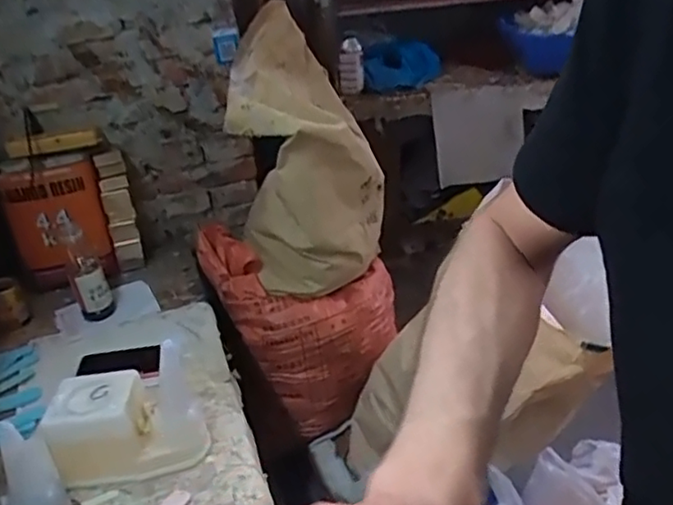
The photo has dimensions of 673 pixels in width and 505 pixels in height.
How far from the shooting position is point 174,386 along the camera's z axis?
0.98 m

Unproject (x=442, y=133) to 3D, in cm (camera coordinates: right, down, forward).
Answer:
(40.4, -45.4, 240.0)

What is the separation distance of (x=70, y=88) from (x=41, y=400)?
634 millimetres

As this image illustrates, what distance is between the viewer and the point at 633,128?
1.034ft

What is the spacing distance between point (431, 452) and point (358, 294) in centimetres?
114.3

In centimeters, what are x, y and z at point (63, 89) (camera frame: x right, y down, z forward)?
(-55.4, -33.1, 126.6)

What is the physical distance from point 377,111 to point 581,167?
2.00 meters

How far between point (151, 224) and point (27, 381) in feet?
1.51

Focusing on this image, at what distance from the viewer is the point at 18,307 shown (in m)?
1.20

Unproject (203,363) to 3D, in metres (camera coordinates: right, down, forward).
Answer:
(-0.226, 0.189, 1.070)

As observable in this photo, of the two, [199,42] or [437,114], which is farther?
[437,114]

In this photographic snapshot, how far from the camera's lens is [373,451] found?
1.37 m

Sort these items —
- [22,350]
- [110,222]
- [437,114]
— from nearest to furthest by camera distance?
1. [22,350]
2. [110,222]
3. [437,114]

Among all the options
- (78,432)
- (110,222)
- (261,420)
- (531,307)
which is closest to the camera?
(531,307)

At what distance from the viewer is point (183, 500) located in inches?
32.38

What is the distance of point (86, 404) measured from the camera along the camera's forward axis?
0.83 m

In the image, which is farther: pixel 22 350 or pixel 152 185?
pixel 152 185

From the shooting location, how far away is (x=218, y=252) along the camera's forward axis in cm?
139.3

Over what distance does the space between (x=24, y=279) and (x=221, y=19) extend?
0.68 m

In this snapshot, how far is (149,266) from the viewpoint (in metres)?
1.33

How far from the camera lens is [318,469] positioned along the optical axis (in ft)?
4.84

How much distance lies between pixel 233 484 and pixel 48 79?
890mm

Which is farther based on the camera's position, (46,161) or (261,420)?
(261,420)
